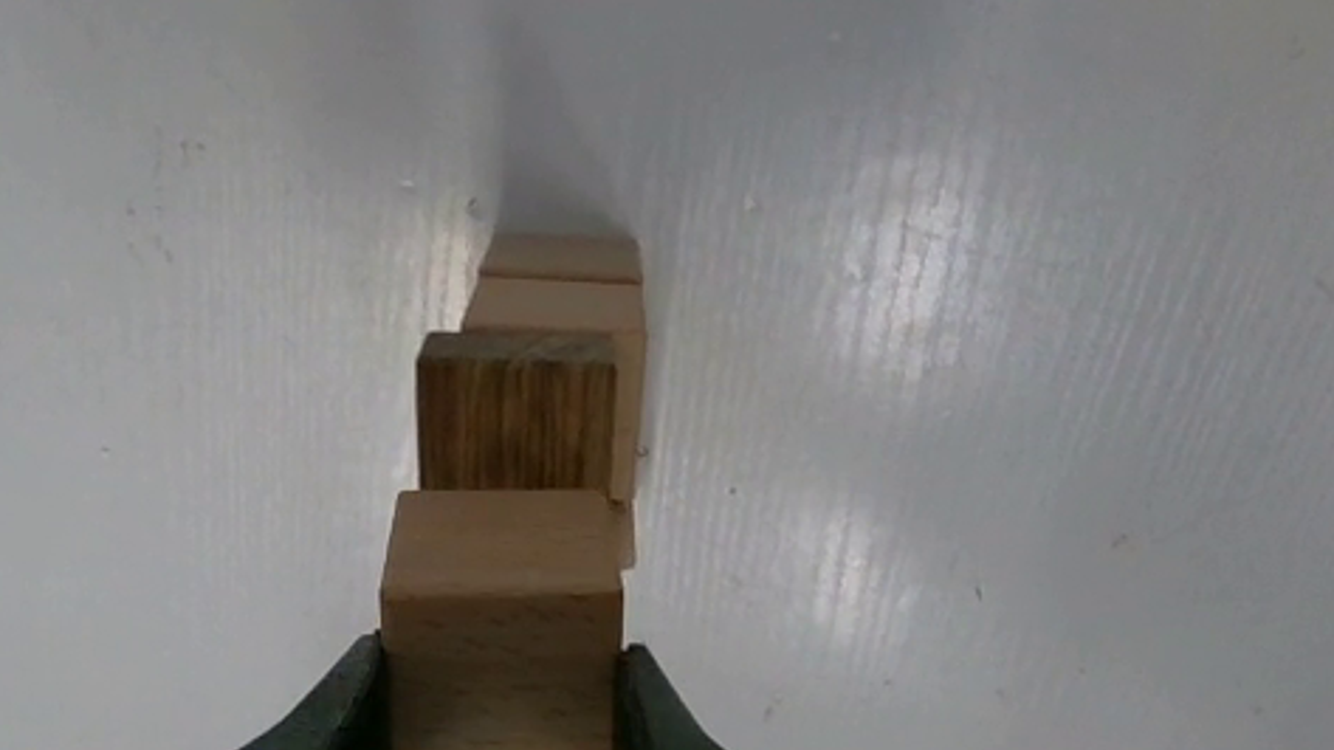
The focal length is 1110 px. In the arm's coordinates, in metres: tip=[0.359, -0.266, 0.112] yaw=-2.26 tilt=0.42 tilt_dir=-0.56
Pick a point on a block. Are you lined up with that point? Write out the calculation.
Block: at (503, 593)
Where the gripper would land: (507, 659)
Offset right in the image ≈ 0.001 m
Offset up in the image ≈ 0.015 m
Image right, in the arm's axes = (cos(yaw), sin(yaw)) = (cos(-2.26), sin(-2.26)) = (-0.636, -0.772)
Image up, in the arm's axes = (-sin(yaw), cos(yaw)) = (0.772, -0.636)
Move = offset right * image right + offset up * image up = 0.001 * (-0.636, -0.772) + 0.015 * (0.772, -0.636) = (0.011, -0.010) m
Target = tip + move = (0.359, -0.266) + (0.011, -0.010) = (0.370, -0.276) m
Length of the move = sqrt(0.011^2 + (-0.010)^2) = 0.015 m
Lined up (within 0.02 m)? 0.015 < 0.02, so yes
